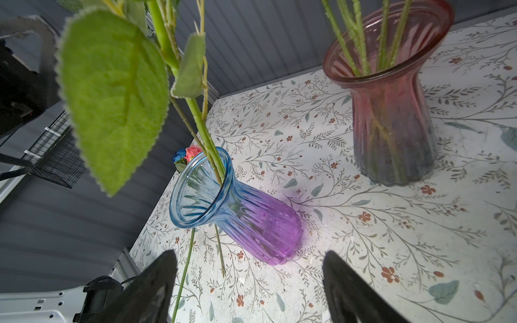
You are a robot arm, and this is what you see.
Using a heat-style depth colormap where near is light and far is dark, would the rose-red vase at 394,132 or the stem at 178,297 be the darker patch? Answer the rose-red vase at 394,132 or the stem at 178,297.
Answer: the stem
Swinging the camera left or right would put the stem at 178,297 closer to the centre of view. Which is it?
Answer: left
Measuring x from the photo's centre, increasing to the left, is the rose-red vase at 394,132's horizontal error positive or negative?
Answer: negative
To make space for a caption beside the stem at 178,297, away from the rose-red vase at 394,132, should the image be padded on the left or right edge?
Answer: left
